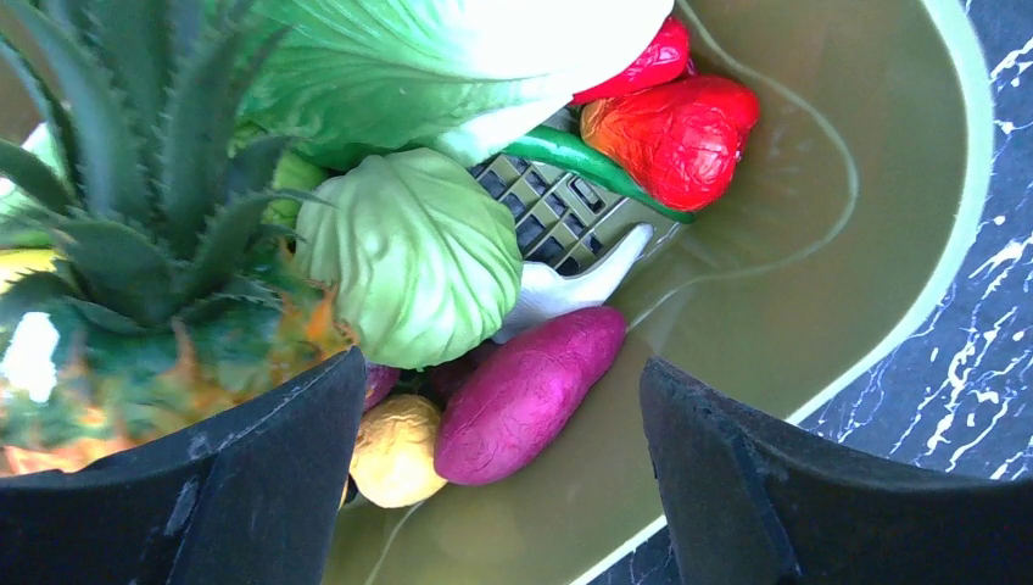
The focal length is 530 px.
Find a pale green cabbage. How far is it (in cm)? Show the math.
Pixel: (414, 249)
Endpoints: (352, 170), (482, 342)
Span in pixels = √((482 - 352)² + (342 - 170)²) = 216 px
Actual span ≈ 8.9 cm
Depth = focal length × actual span / span in pixels = 530 × 8.9 / 216 = 21.8 cm
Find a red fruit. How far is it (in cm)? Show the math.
Pixel: (673, 128)
Endpoints: (600, 100), (738, 160)
Span in pixels = √((738 - 600)² + (160 - 100)²) = 150 px
Actual span ≈ 6.8 cm
Depth = focal length × actual span / span in pixels = 530 × 6.8 / 150 = 24.0 cm
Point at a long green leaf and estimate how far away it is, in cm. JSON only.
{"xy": [112, 179], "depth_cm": 11.8}
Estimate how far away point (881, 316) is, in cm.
16.5
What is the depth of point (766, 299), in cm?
21.0
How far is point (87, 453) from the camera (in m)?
0.123
